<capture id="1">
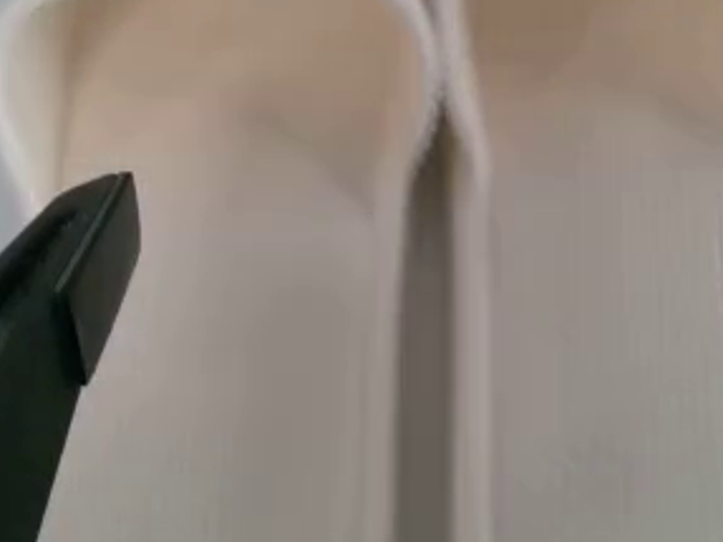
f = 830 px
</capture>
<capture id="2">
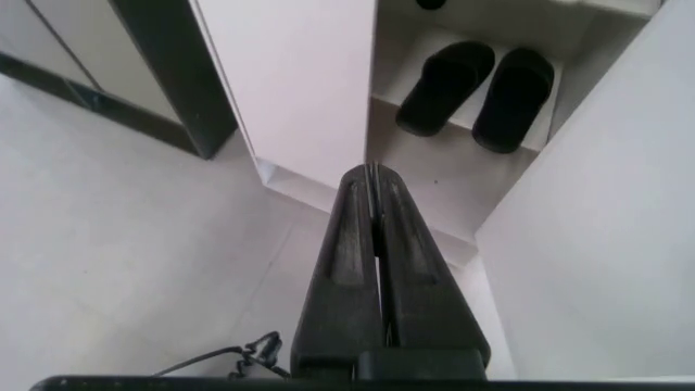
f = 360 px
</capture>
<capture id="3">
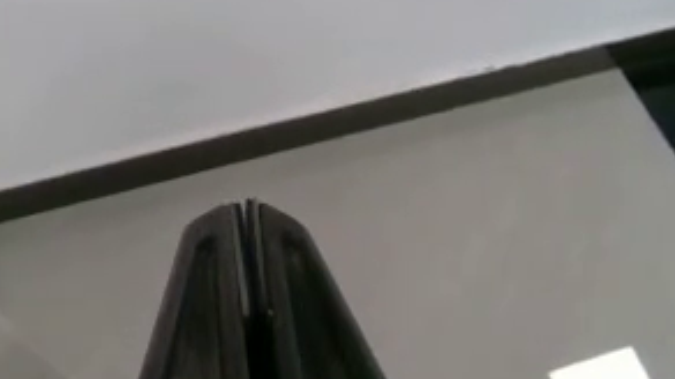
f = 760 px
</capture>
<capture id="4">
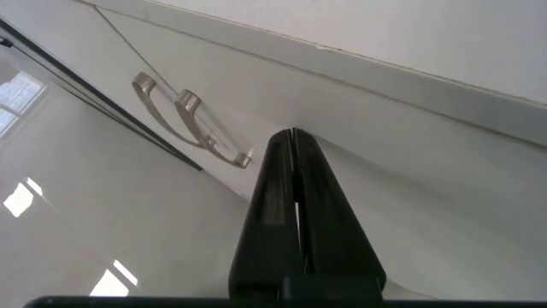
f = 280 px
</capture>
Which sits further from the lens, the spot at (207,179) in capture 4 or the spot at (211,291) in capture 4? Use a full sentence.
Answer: Comparing how far the spot at (211,291) in capture 4 and the spot at (207,179) in capture 4 are from the camera, the farther is the spot at (207,179) in capture 4.
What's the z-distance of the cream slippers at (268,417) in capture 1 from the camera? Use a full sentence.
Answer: The z-distance from the camera to the cream slippers at (268,417) in capture 1 is 20.0 cm.
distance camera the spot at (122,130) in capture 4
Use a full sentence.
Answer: The camera is separated from the spot at (122,130) in capture 4 by 118.5 cm.
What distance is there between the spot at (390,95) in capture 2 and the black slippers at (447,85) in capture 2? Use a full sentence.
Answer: The estimated distance from the black slippers at (447,85) in capture 2 to the spot at (390,95) in capture 2 is 10.2 cm.
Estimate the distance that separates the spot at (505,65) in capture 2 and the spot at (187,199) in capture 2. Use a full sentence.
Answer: The straight-line distance between the spot at (505,65) in capture 2 and the spot at (187,199) in capture 2 is 82.1 cm.
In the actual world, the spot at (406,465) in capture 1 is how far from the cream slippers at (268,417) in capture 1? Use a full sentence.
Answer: The vector from the spot at (406,465) in capture 1 to the cream slippers at (268,417) in capture 1 has a length of 3.5 cm.
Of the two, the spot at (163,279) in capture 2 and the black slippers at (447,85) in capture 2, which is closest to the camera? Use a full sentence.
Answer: Looking at the spot at (163,279) in capture 2 and the black slippers at (447,85) in capture 2, what sits nearer the lens is the black slippers at (447,85) in capture 2.
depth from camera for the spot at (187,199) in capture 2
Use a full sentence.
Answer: The spot at (187,199) in capture 2 lies at roughly 95.7 cm from the camera.
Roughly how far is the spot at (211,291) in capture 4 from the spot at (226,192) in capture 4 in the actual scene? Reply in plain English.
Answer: Straight-line distance, the spot at (211,291) in capture 4 to the spot at (226,192) in capture 4: 30.9 cm.
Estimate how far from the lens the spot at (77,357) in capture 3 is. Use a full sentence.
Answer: Seen from the camera, the spot at (77,357) in capture 3 lies at a depth of 86.0 cm.
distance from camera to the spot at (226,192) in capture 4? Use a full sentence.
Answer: The spot at (226,192) in capture 4 sits 95.1 cm from the camera.
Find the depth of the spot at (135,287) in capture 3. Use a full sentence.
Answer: From the lens, the spot at (135,287) in capture 3 is about 91.2 cm away.
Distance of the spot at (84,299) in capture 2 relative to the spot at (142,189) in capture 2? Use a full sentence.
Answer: Going straight from the spot at (142,189) in capture 2 to the spot at (84,299) in capture 2 covers 30.7 cm.
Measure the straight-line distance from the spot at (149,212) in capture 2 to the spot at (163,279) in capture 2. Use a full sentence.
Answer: The spot at (163,279) in capture 2 lies at a distance from the spot at (149,212) in capture 2 of about 19.8 cm.
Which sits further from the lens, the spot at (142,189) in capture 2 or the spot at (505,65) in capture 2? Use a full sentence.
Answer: Between the spot at (505,65) in capture 2 and the spot at (142,189) in capture 2, the more distant from the lens is the spot at (142,189) in capture 2.
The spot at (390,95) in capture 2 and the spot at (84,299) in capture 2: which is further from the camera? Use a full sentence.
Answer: Looking at the spot at (390,95) in capture 2 and the spot at (84,299) in capture 2, the one further back is the spot at (84,299) in capture 2.
